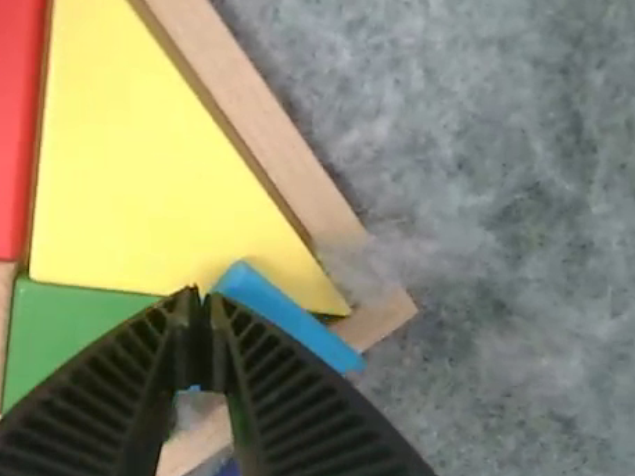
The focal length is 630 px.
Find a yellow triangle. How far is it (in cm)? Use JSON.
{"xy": [137, 181], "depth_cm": 12.6}
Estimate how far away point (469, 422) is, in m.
0.157
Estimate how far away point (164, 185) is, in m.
0.127
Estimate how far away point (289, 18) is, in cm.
13.0
